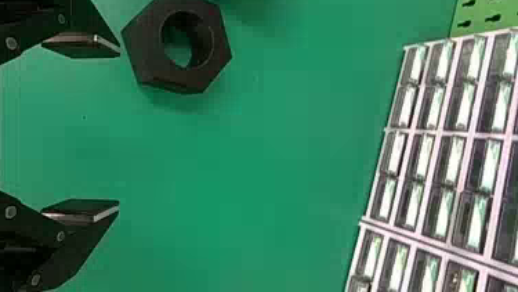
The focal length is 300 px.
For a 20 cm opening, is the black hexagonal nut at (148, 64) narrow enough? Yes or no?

Yes

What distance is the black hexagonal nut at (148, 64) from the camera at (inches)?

9.9

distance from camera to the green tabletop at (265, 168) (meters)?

0.387

